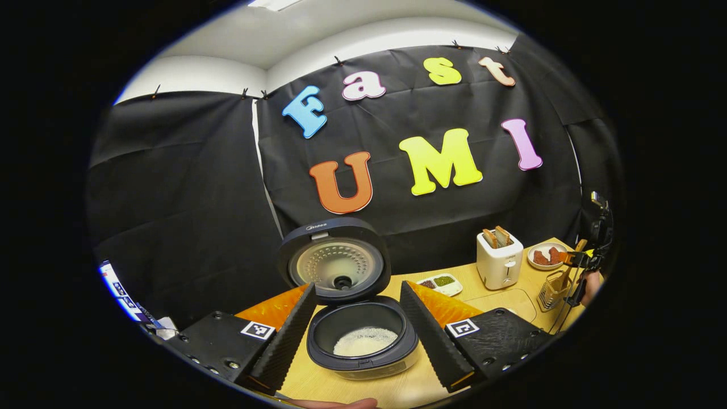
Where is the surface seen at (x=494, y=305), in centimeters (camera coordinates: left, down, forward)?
(-35.0, 30.2, 31.4)

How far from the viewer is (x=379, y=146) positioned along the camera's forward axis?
0.780 meters

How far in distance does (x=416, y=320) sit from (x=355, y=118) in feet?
2.941

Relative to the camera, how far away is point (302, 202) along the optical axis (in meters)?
0.897

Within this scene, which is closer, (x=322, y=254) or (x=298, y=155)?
(x=322, y=254)

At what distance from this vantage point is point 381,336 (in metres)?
0.304

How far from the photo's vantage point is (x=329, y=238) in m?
0.295

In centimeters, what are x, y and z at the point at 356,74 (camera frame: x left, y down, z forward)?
(3.6, -81.0, 74.7)

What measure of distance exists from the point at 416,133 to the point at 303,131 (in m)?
0.581

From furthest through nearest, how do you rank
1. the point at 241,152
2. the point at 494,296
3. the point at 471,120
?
the point at 241,152, the point at 471,120, the point at 494,296

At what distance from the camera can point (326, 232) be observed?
28.9cm

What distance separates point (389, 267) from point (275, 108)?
1.145 m

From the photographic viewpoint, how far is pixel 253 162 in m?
0.852

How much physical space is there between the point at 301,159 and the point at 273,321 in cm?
91.7

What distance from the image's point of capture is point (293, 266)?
30.9 cm

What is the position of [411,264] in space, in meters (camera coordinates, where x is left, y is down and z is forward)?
(-0.213, 0.298, 0.738)

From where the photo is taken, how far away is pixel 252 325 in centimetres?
6.2

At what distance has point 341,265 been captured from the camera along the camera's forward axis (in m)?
0.349

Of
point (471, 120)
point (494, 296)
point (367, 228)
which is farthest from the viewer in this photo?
point (471, 120)

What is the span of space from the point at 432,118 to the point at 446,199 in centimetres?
41.9

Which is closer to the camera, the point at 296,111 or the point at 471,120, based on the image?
the point at 471,120

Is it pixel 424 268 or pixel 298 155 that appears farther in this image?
pixel 298 155

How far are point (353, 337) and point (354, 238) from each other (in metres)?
0.285
